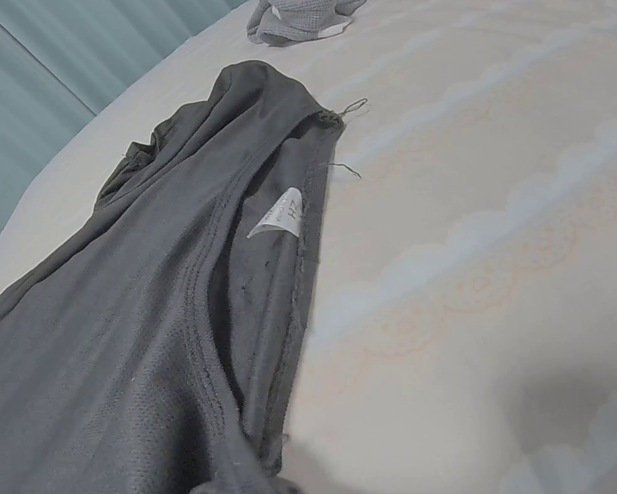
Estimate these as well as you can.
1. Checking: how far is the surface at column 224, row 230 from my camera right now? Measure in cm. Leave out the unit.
13.9
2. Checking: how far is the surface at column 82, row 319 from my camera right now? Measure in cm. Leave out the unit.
16.1
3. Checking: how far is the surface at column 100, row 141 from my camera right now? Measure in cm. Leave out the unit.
58.0
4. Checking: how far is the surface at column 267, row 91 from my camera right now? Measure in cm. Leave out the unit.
23.4
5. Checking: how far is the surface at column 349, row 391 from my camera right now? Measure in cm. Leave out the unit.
9.5
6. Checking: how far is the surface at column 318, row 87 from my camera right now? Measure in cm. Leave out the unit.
23.7
